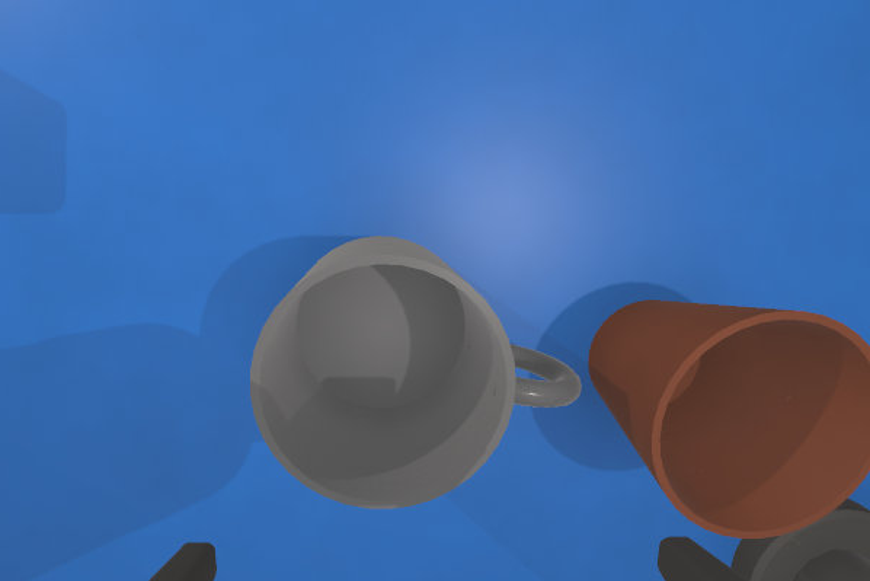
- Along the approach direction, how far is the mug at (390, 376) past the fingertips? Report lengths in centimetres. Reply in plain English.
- Depth-wise, along the approach, the mug at (390, 376) lies in front of the fingers by 17.9 cm.
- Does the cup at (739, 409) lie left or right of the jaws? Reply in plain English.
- With respect to the fingers, the cup at (739, 409) is located on the right.
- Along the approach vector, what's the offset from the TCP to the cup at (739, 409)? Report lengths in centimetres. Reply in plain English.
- In the pointing direction, the distance still to close between the jaws and the cup at (739, 409) is 14.7 cm.
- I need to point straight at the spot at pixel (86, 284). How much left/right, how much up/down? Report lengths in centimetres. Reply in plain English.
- To center the spot at pixel (86, 284) on the tool axis, the gripper moves 15.3 cm left and 2.7 cm up.
